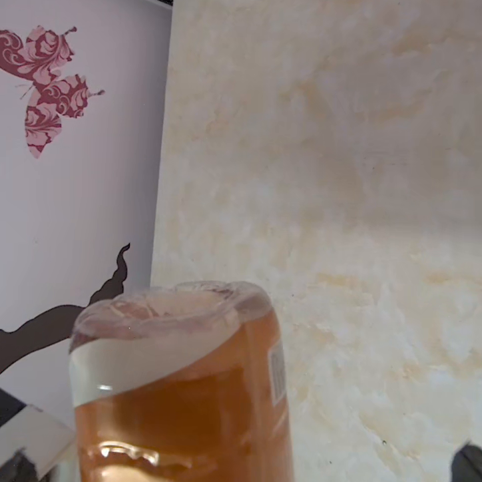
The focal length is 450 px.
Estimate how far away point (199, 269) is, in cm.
59.9
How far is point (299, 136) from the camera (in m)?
0.464
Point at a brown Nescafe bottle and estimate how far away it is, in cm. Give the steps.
Location: (170, 416)
Endpoints: (81, 474), (291, 455)
Apparent size = √((291 − 81)² + (474 − 455)²) = 211 px
Physical size ≈ 5.3 cm
Distance from the camera = focal length × physical size ÷ apparent size = 450 × 5.3 ÷ 211 = 11.3 cm
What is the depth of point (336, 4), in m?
0.434
